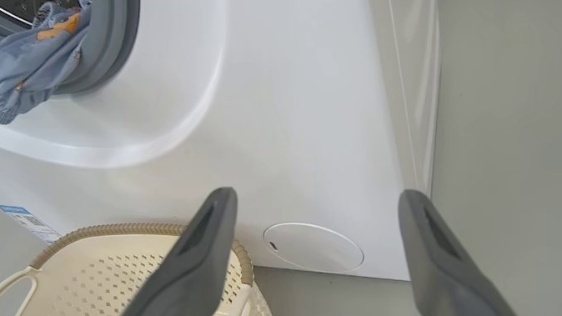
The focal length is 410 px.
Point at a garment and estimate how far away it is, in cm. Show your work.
Pixel: (25, 66)
Endpoints: (20, 32), (60, 83)
Size in pixels = sqrt((60 - 20)^2 + (83 - 32)^2) = 65 px
Real size ≈ 4.6 cm
Distance from the camera = focal length * real size / size in pixels = 410 * 4.6 / 65 = 29.0 cm
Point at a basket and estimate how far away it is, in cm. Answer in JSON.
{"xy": [88, 273], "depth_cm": 47.8}
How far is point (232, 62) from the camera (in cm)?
25.4
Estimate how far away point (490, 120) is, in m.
0.55
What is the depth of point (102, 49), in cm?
29.5
